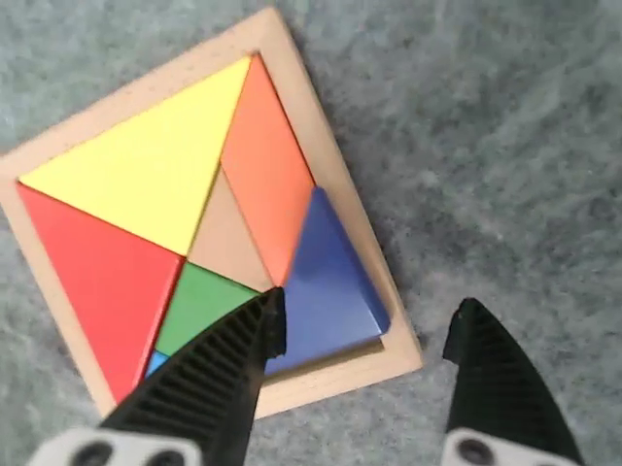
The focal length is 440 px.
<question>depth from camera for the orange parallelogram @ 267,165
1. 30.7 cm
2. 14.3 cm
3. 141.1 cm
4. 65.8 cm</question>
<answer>2</answer>
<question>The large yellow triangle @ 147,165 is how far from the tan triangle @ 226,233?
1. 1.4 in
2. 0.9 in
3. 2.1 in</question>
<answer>1</answer>
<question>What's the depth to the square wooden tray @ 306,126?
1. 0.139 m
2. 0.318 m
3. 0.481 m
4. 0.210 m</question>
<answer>1</answer>
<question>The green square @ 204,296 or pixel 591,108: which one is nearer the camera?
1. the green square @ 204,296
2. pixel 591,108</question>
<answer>2</answer>
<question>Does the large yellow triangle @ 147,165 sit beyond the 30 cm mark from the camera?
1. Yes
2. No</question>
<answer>2</answer>
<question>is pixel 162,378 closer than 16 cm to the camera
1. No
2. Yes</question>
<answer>2</answer>
